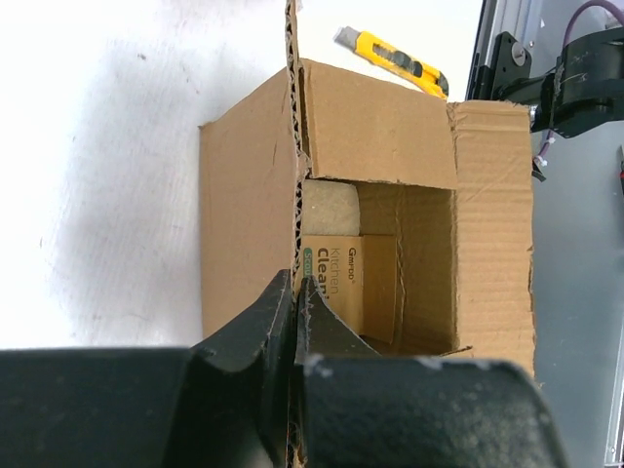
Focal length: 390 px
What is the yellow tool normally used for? It is normally used for cutting things such as cardboard or tape.
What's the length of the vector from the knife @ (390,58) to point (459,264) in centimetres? Roughly 23.9 centimeters
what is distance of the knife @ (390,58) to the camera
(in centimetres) Roughly 36.9 centimeters
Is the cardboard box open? Yes, the cardboard box is open.
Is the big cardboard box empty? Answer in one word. No
